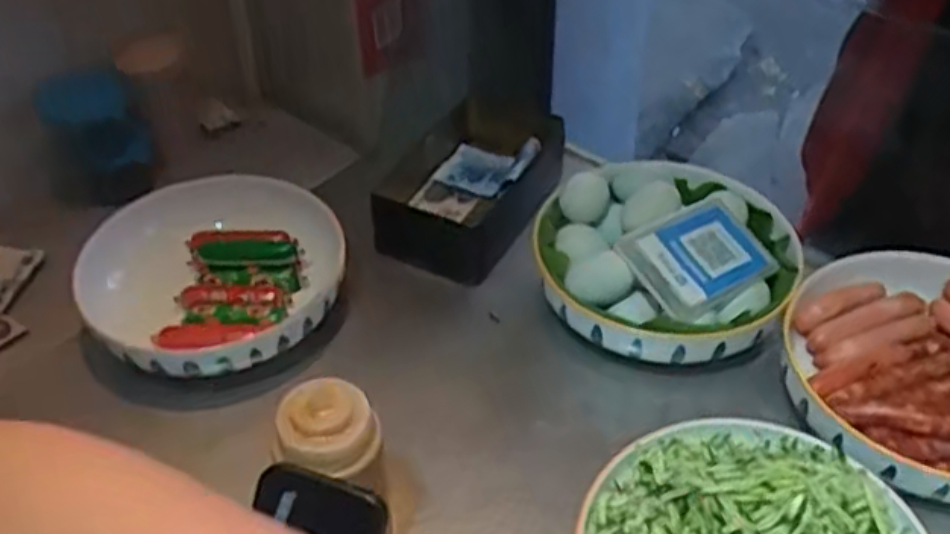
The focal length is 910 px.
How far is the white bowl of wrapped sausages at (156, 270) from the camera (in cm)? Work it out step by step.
Edges: (71, 276), (344, 276)
Actual size ≈ 23.1 cm
Size in pixels = 344 − 71 = 273 px
Distance = focal length × actual size / size in pixels = 910 × 23.1 / 273 = 77.0 cm
